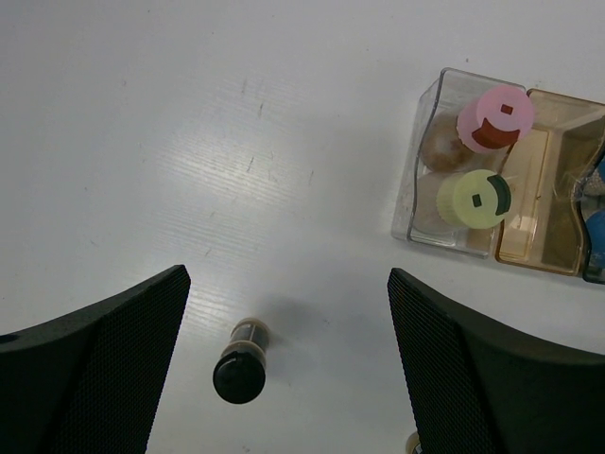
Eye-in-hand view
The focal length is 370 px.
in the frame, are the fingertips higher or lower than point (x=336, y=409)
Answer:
higher
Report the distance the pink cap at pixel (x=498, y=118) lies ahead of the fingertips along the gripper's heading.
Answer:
around 0.166 metres
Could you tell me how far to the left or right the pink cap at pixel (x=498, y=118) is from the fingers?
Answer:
right: 0.156 metres
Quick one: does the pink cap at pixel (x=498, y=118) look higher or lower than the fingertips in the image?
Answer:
higher
